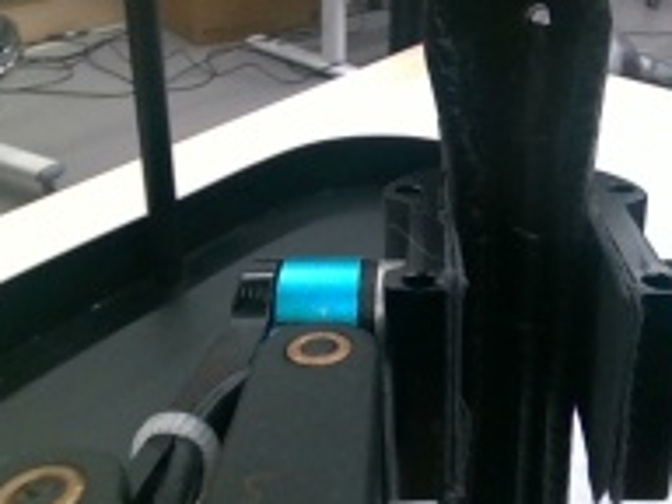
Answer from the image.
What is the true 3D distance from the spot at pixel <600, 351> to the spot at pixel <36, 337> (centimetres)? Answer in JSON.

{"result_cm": 26.2}

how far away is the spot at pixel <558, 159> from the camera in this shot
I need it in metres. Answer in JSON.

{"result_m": 0.083}

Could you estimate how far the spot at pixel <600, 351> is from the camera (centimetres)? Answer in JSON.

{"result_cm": 8.3}

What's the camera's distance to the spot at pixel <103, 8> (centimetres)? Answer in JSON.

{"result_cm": 269.6}

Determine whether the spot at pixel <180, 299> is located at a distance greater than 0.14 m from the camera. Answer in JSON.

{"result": true}

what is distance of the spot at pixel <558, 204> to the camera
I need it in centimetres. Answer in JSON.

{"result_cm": 8.5}

